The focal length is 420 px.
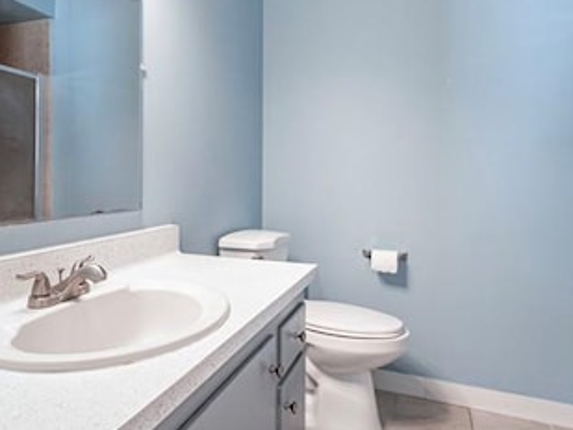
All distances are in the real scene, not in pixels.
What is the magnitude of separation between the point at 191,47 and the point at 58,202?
83cm

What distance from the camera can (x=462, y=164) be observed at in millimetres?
1973

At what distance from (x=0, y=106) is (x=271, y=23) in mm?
1613

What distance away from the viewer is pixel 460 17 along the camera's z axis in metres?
1.91

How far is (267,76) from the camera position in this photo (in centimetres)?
219

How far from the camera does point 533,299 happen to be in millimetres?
1950

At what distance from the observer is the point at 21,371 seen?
0.56m

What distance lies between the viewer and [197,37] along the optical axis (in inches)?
61.8

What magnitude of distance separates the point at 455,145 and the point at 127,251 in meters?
1.49

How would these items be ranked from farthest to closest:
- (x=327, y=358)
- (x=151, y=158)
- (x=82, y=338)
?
(x=327, y=358) > (x=151, y=158) > (x=82, y=338)

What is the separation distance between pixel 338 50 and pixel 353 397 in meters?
1.56

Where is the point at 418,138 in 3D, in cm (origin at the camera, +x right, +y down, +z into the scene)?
(59, -37, 202)

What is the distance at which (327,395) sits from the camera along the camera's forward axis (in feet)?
5.78

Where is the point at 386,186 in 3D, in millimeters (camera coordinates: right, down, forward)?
(455, -148, 2078)

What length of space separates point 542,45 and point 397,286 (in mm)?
1197

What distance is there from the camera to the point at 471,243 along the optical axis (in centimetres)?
200

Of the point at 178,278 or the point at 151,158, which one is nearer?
the point at 178,278

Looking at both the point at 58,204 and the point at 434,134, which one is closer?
the point at 58,204

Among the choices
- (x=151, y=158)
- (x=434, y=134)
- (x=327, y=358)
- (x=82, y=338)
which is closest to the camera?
(x=82, y=338)

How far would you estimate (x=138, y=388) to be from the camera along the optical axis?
1.78ft

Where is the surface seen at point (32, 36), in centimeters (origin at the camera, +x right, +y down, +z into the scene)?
(-62, -44, 92)

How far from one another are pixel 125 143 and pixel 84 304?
541 mm

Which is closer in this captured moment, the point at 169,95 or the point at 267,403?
the point at 267,403
